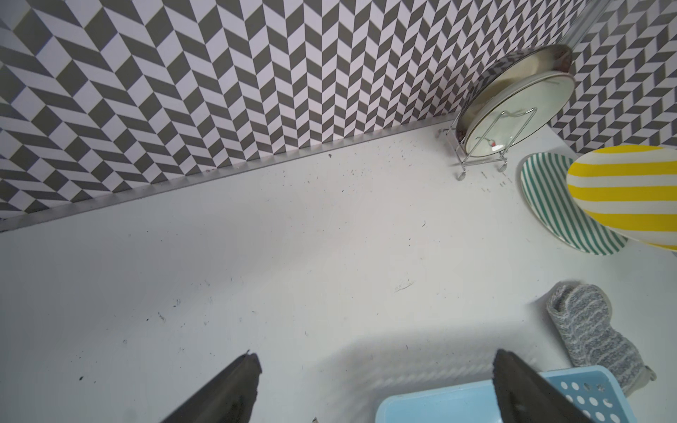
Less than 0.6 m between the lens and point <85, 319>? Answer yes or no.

yes

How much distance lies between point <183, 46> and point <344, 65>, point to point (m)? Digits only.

0.213

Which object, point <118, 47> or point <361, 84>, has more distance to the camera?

point <361, 84>

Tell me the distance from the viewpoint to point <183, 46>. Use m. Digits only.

0.276

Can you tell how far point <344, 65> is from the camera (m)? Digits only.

0.378

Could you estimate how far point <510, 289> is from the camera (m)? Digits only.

0.402

